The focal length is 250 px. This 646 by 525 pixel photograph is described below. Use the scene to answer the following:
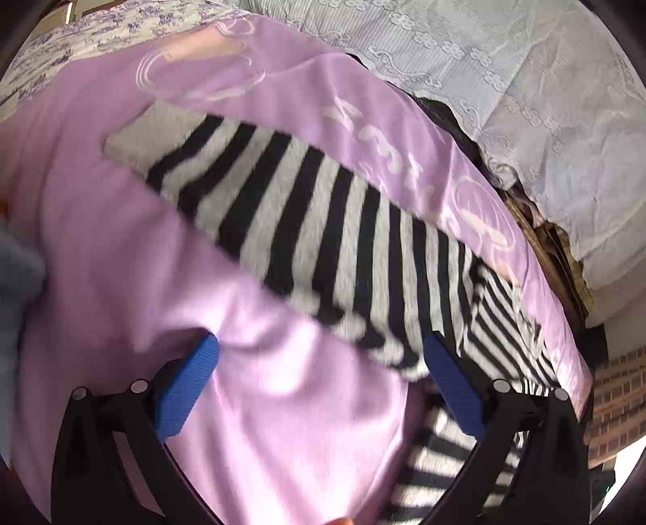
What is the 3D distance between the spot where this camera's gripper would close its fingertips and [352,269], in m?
0.042

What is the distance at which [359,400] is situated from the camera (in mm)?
117

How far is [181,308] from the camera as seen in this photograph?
0.093m

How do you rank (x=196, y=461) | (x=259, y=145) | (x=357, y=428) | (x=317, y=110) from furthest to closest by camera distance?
1. (x=317, y=110)
2. (x=259, y=145)
3. (x=357, y=428)
4. (x=196, y=461)

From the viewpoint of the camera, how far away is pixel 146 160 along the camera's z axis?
108 millimetres

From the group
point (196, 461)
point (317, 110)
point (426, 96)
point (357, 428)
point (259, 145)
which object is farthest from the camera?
point (426, 96)

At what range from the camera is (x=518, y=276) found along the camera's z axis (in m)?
0.305

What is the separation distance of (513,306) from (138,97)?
47.2 cm

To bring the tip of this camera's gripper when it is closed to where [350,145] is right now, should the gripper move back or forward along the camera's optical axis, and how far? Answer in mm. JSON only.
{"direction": "forward", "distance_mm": 70}

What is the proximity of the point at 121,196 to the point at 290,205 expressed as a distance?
9.8cm

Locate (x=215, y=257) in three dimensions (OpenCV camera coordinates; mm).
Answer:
(-49, -4, 109)

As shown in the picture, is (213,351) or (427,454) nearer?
(213,351)

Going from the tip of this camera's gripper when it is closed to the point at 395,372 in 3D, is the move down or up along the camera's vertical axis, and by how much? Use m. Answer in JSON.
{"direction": "down", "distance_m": 0.031}

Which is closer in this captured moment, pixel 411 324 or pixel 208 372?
pixel 208 372

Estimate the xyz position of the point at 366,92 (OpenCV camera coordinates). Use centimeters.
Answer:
(6.5, -23.8, 27.9)

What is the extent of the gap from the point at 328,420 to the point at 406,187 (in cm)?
21.0

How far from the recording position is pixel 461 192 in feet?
0.990

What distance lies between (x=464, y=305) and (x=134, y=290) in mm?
232

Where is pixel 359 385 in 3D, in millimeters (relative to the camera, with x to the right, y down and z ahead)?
(21, 64, 121)

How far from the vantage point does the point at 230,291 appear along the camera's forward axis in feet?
0.353

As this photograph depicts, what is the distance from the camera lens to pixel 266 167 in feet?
0.475

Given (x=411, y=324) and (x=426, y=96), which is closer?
(x=411, y=324)

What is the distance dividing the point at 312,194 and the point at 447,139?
1.168 feet

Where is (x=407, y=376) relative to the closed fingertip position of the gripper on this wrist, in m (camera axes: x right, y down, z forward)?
(0.055, 0.035, 0.007)

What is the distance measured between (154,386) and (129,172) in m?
0.112

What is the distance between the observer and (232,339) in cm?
10.0

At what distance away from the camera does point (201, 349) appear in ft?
0.281
